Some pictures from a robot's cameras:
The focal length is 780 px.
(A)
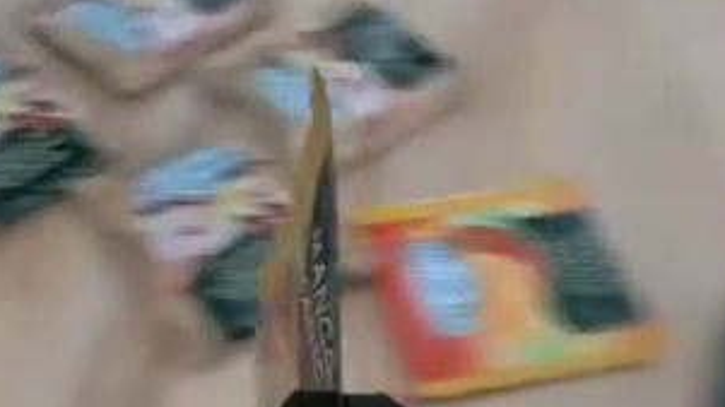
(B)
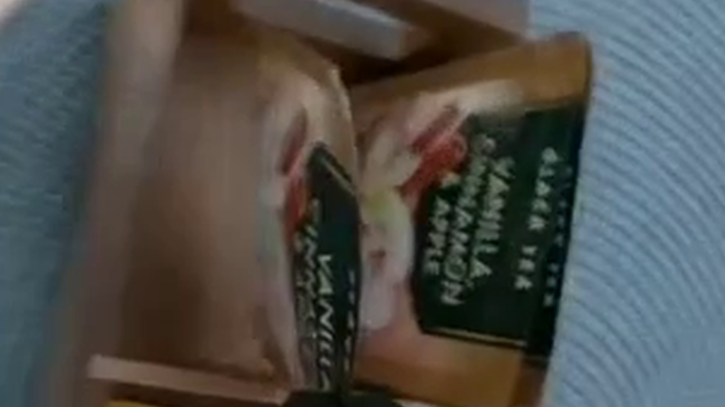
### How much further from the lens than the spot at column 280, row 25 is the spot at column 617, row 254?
The spot at column 617, row 254 sits 8.7 cm further back.

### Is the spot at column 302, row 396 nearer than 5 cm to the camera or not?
No

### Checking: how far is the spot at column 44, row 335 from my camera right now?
It's about 17.0 cm away.

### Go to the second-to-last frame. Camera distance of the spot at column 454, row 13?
31.8 cm from the camera.

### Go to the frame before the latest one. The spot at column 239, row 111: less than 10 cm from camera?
No

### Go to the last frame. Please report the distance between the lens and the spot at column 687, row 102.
Estimated at 27.2 cm.

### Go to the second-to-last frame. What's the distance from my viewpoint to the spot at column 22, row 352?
Around 20.0 cm.

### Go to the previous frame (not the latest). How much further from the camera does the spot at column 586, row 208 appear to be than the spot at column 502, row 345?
Something like 3.9 cm.

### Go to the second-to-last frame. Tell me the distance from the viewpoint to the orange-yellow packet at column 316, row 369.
11.0 cm.

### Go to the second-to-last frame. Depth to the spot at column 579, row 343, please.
Its depth is about 22.8 cm.

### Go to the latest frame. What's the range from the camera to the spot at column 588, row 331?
Looks like 24.6 cm.

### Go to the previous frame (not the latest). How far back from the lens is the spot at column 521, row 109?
About 28.9 cm.

